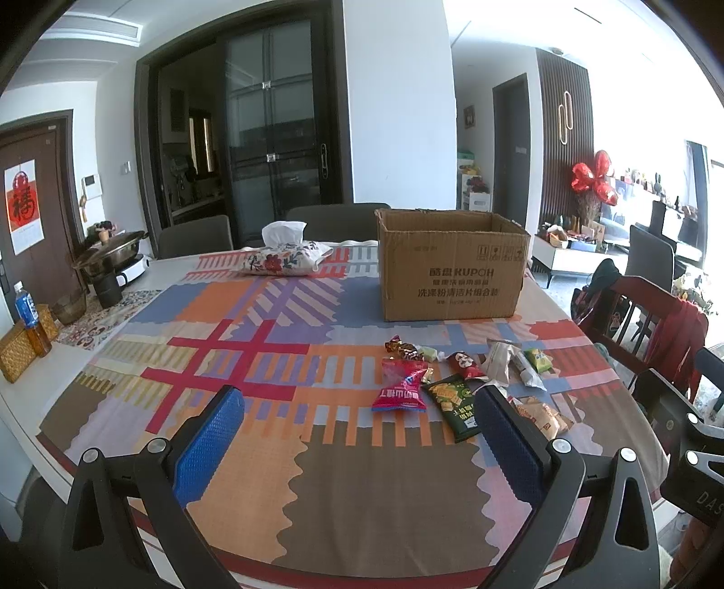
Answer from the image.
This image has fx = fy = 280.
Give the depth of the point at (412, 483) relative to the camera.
21.3 centimeters.
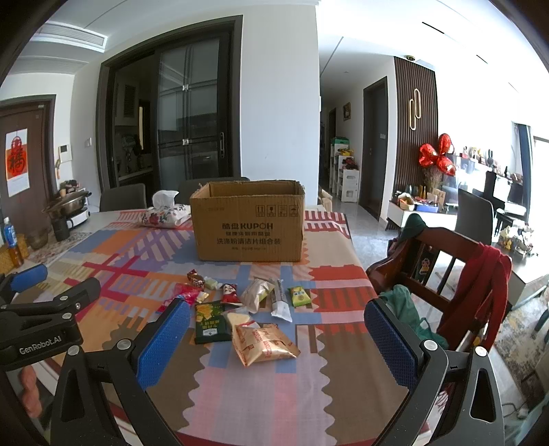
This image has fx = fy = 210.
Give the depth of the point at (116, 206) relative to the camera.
96.1 centimeters.
